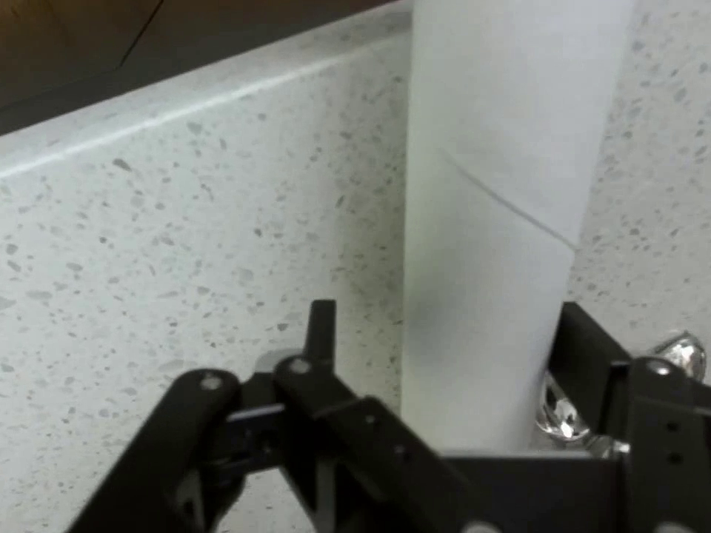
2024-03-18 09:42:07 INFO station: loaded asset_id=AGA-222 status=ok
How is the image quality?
Slightly soft and grainy
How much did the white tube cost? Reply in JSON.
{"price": null, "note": "can't tell from the photo"}
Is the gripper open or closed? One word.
Open
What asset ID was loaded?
The loaded asset ID was AGA-222.
How far back from the lens is point (394, 38)? Use inches.
Roughly 5.6 inches
Compute the depth of point (509, 336) in camera coordinates. Use inches.
Roughly 5.9 inches
How much distance separates the camera from point (107, 432)? Use inches.
Roughly 7.9 inches
Quick one: the empty roll at (486, 281) or the countertop at (123, 311), which is farther out from the camera?
The countertop
